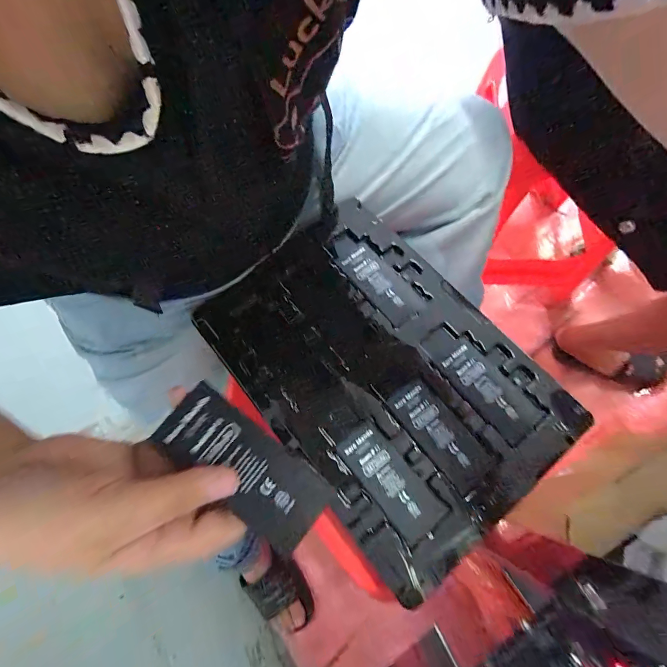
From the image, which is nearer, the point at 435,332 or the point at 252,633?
the point at 435,332

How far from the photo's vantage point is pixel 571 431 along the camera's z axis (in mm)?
313

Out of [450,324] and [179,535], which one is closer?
[179,535]

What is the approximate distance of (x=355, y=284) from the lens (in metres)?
0.38

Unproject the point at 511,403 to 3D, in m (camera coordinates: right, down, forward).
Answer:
(0.162, 0.064, 0.328)

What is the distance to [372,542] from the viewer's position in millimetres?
294

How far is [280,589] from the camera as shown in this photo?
2.267 ft

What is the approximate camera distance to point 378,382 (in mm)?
342

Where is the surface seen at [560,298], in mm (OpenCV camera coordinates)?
(605, -93, 954)

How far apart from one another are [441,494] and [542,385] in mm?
135

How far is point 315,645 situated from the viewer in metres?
0.71

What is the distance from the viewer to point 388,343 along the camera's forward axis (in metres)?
0.36

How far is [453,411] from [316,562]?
0.60 meters

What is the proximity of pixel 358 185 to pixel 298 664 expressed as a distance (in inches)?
34.19

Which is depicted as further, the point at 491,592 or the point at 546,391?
the point at 491,592

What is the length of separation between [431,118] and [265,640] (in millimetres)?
947

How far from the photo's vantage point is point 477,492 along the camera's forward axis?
0.30 m

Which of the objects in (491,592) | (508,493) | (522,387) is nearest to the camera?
(508,493)

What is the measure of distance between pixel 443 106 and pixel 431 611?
84.9cm

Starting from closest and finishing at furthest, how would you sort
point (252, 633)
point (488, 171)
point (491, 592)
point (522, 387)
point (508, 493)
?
point (508, 493) < point (522, 387) < point (488, 171) < point (491, 592) < point (252, 633)

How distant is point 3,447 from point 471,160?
50.5cm

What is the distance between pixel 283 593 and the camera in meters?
0.69

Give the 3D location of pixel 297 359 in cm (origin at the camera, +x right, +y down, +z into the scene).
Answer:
(-3.5, 2.5, 35.3)
